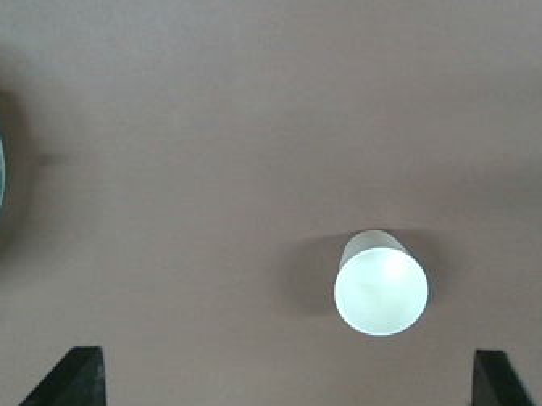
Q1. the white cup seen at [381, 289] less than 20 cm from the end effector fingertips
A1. No

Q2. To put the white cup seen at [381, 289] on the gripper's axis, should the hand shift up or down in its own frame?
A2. Down

